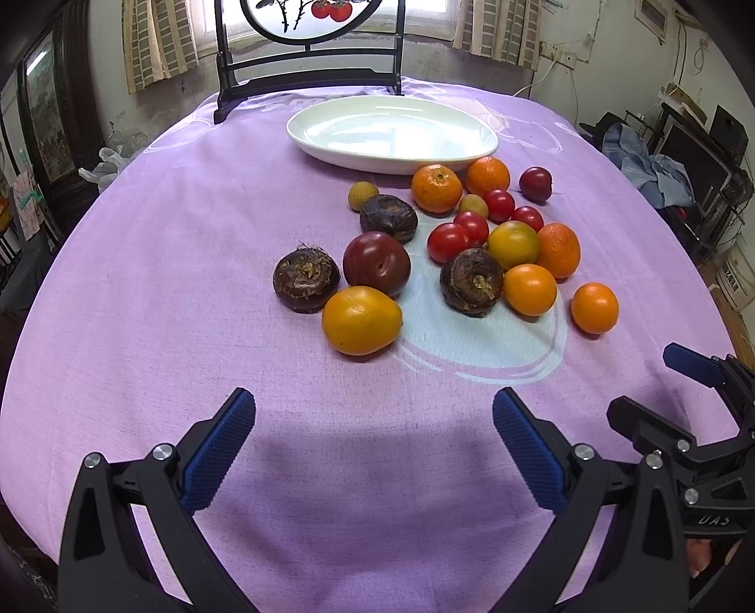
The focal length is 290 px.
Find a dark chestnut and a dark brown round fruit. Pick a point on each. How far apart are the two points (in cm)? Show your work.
Dark chestnut: pixel (386, 213), depth ≈ 20.3 cm
Dark brown round fruit: pixel (305, 277), depth ≈ 16.7 cm
Gap across the image ≈ 7.1 cm
Depth gap = 20.3 − 16.7 = 3.6 cm
Total distance = √(gap across the image² + depth gap²) = √(7.1² + 3.6²) = 8.0 cm
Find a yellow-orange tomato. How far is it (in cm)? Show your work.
Pixel: (363, 320)
Edge pixels: (326, 337), (395, 302)
Span in pixels = √((395 − 326)² + (337 − 302)²) = 77 px
True span ≈ 3.9 cm
Distance = focal length × true span / span in pixels = 290 × 3.9 / 77 = 14.7 cm
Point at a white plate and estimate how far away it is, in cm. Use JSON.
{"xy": [389, 135], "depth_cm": 32.5}
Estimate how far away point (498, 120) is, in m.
0.399
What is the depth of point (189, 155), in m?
0.305
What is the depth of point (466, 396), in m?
0.148
